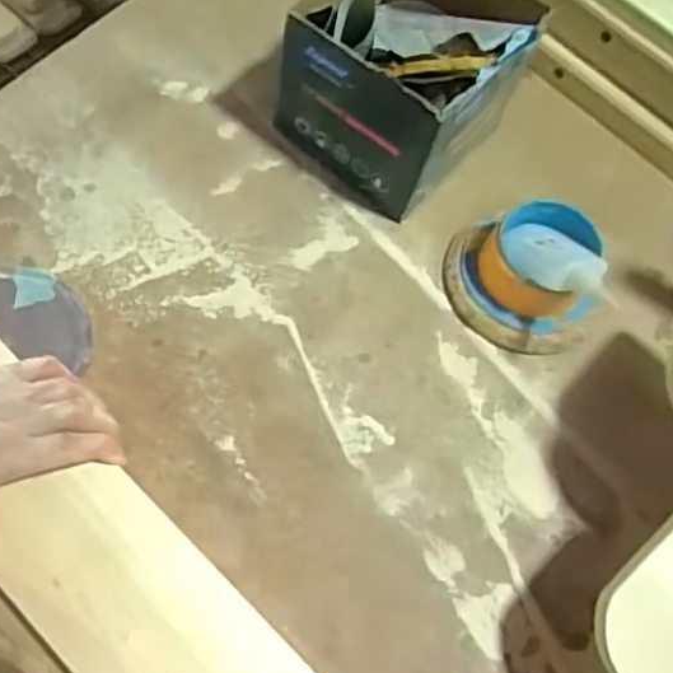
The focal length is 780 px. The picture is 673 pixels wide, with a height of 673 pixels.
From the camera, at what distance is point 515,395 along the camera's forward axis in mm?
559

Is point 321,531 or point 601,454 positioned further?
point 601,454

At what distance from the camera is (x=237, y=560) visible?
1.560 ft

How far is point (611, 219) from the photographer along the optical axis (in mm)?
638

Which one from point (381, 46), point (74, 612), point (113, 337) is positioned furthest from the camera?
point (381, 46)

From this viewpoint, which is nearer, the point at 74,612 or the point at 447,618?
the point at 74,612

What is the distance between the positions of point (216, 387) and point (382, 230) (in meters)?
0.18

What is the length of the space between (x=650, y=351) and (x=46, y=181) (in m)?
0.46

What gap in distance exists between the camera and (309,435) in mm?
520

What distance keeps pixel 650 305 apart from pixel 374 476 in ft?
0.81

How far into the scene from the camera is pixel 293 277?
57.1 centimetres

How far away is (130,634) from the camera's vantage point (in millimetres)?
435

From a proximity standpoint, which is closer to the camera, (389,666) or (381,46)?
(389,666)

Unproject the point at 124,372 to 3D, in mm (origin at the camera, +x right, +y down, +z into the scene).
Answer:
(-147, 25, 524)

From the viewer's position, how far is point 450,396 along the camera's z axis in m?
0.55

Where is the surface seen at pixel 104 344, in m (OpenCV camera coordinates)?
(-0.163, 0.005, 0.532)

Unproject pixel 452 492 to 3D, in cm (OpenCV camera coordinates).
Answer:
(7.4, 10.3, 52.2)

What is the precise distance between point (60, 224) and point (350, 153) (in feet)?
0.73

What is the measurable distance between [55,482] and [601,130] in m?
0.52

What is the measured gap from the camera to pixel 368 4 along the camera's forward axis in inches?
20.37

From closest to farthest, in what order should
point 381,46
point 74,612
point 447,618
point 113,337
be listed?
point 74,612, point 447,618, point 113,337, point 381,46

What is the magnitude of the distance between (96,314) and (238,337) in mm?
103

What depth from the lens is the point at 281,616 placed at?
0.47 meters
